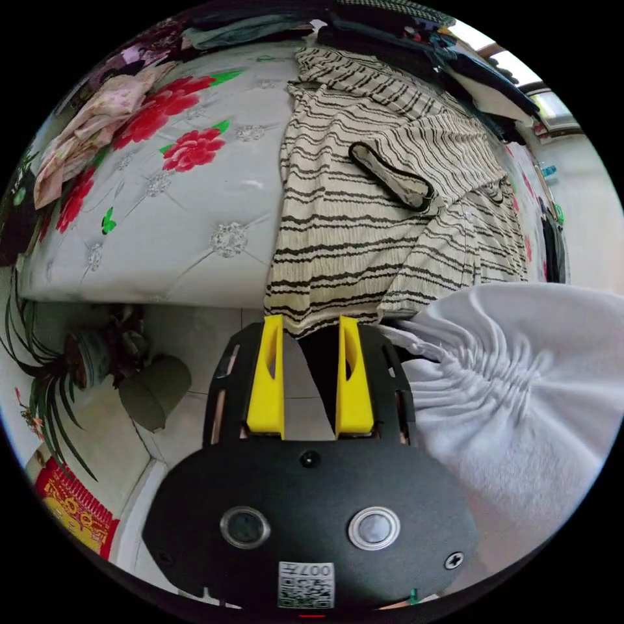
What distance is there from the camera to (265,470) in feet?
0.138

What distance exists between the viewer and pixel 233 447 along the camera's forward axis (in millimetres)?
47

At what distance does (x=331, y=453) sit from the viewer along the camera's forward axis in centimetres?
4.7

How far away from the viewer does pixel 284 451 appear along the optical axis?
0.048 m

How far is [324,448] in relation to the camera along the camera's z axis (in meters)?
0.049

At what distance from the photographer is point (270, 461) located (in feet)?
0.147
